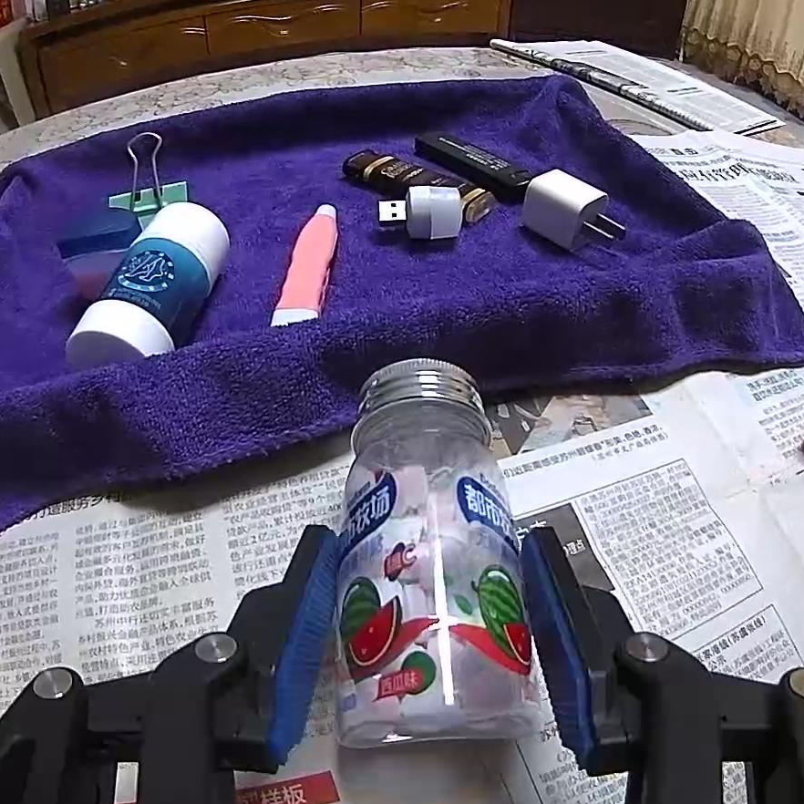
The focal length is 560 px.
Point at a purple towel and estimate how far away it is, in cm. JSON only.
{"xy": [346, 351], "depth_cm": 15.4}
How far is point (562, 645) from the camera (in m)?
0.079
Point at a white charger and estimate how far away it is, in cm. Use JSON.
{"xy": [562, 211], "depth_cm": 22.8}
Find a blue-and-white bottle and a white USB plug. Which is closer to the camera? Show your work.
Blue-and-white bottle: at (152, 292), depth ≈ 16.2 cm
White USB plug: at (428, 211), depth ≈ 22.6 cm
Compare the depths: 16.2 < 22.6
Closer: blue-and-white bottle
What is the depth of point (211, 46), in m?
1.562
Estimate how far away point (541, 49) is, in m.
0.518
